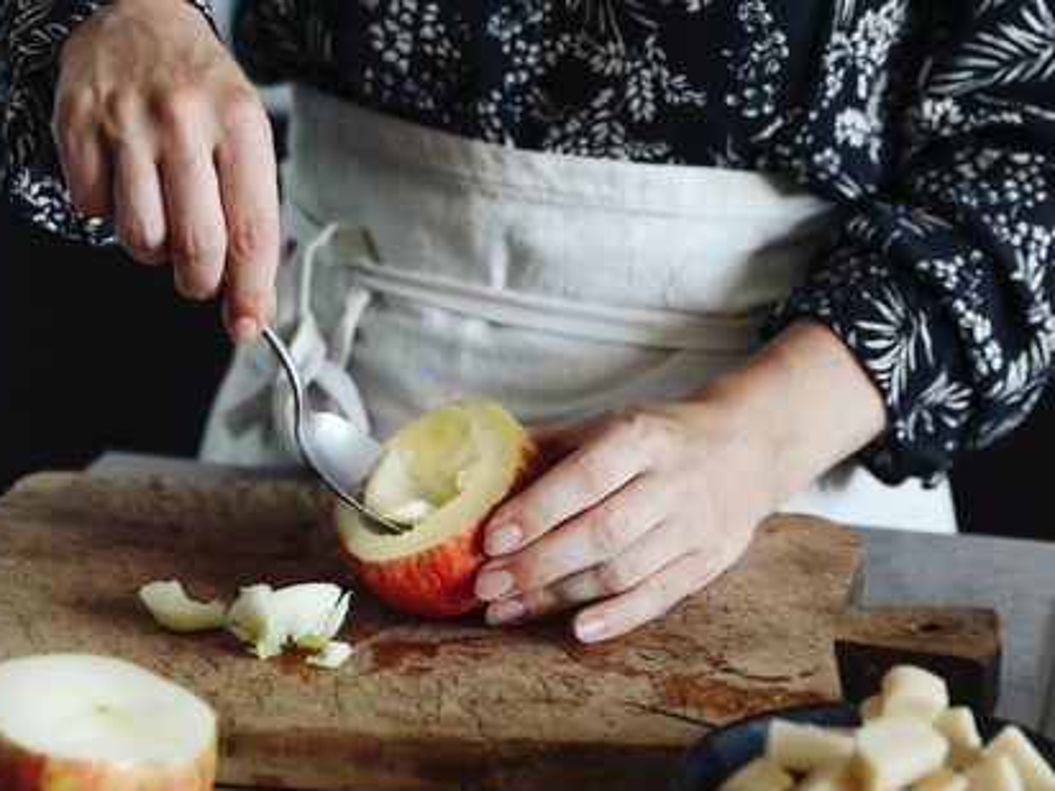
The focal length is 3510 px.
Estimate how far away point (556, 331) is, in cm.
155.2
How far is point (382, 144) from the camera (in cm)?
156.7
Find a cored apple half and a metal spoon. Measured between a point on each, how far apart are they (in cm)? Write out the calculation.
Cored apple half: pixel (436, 505), depth ≈ 140.7 cm
Metal spoon: pixel (331, 444), depth ≈ 144.3 cm
Difference in the image plane ≈ 5.0 cm
Depth difference = 144.3 - 140.7 = 3.6 cm
Straight-line distance = sqrt(difference in the image plane^2 + depth difference^2) = sqrt(5.0^2 + 3.6^2) = 6.2 cm
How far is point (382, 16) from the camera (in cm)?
151.5
